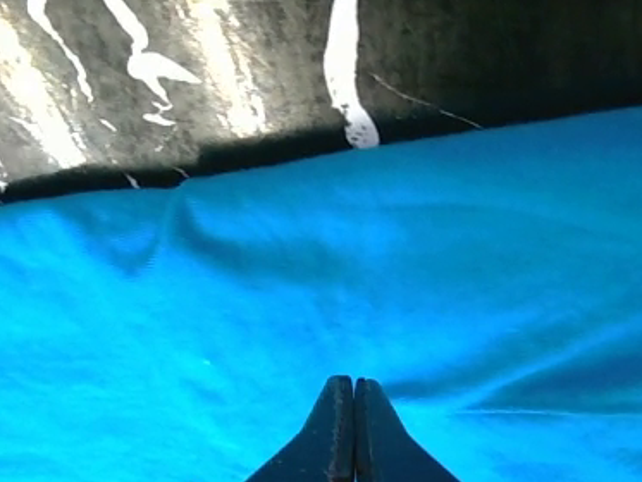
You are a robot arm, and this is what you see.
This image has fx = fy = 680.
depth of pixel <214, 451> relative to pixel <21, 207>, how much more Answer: about 3.7 centimetres
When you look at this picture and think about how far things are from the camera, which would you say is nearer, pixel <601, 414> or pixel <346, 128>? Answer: pixel <346, 128>
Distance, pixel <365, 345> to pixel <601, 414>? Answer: about 6.1 centimetres
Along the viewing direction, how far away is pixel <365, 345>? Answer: about 16.1 centimetres
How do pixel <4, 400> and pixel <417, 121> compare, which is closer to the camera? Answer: pixel <417, 121>
